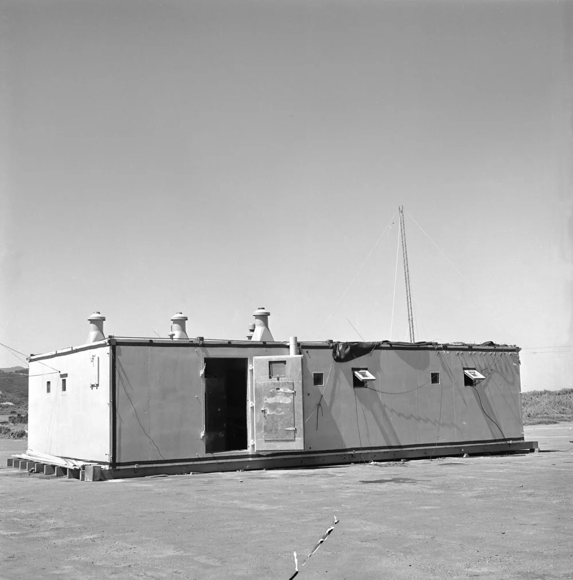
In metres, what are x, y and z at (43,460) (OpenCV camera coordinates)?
(-6.80, 4.77, 19.75)

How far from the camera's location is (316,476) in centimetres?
1670

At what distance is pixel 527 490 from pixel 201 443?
8446 millimetres

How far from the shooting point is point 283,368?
18938 millimetres

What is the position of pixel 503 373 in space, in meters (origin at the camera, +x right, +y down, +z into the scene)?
(7.30, 2.80, 23.75)

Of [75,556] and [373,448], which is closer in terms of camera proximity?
[75,556]

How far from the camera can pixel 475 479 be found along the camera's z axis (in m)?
15.0

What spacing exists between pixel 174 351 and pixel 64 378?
3.93 metres

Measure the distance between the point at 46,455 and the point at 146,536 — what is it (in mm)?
12278

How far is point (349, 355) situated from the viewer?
799 inches

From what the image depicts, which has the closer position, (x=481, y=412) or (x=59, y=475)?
(x=59, y=475)

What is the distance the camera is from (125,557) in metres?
8.00

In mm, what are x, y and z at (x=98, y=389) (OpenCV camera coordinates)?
(-4672, 2486, 17562)

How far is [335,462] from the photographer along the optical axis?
64.8ft

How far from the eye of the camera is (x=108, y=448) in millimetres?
16922

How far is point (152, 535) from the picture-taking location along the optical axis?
928 centimetres

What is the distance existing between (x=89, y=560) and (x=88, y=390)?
10657 mm

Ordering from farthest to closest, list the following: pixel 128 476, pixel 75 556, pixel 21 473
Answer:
pixel 21 473
pixel 128 476
pixel 75 556

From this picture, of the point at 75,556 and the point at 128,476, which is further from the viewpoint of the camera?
the point at 128,476

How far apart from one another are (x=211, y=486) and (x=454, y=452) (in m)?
9.95

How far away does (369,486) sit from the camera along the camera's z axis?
1420cm

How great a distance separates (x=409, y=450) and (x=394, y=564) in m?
13.9

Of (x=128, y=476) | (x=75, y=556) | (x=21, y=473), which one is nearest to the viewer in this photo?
(x=75, y=556)
